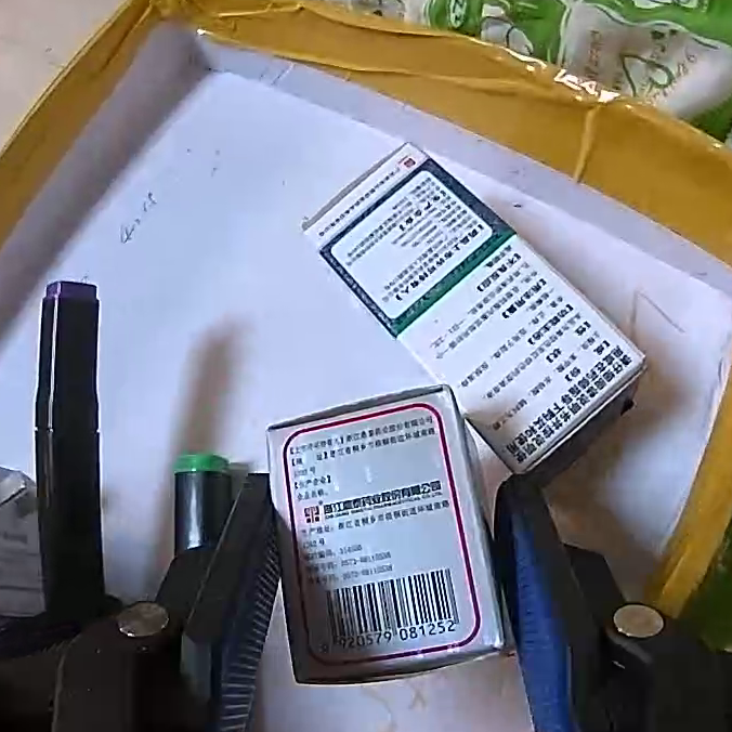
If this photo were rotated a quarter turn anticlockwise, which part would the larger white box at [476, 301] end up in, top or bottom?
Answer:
Top.
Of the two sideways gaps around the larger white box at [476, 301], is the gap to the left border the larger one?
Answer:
Yes.
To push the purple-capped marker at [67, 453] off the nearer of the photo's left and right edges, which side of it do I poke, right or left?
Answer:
Right.
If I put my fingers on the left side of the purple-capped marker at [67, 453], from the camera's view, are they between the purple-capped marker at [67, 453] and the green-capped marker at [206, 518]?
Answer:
No.
